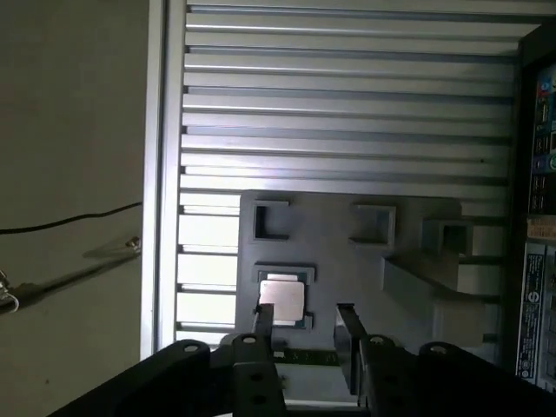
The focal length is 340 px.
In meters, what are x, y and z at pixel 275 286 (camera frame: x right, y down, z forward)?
(-0.003, 0.069, 0.324)

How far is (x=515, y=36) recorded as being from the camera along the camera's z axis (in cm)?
33.0

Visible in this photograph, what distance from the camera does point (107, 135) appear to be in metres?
1.184

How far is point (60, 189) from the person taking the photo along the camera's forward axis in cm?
119.0

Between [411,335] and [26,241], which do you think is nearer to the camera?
[411,335]

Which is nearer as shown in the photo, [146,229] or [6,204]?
[146,229]

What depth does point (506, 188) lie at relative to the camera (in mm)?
337

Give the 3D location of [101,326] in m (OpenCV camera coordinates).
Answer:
(-0.635, 0.406, 1.218)

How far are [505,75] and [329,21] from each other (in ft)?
0.590

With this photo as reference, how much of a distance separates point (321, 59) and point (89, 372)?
4.477 ft

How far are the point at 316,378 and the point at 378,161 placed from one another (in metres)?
0.225

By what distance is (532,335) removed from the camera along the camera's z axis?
0.321 metres

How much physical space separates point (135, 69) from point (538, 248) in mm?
1243

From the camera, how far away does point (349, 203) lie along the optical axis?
336 mm

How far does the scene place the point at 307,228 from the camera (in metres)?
0.337

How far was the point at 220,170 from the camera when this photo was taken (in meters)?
0.343

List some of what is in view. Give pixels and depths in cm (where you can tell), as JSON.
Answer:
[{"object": "ribbed aluminium bench", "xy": [347, 96], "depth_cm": 33.7}, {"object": "thin black cable", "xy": [69, 220]}]
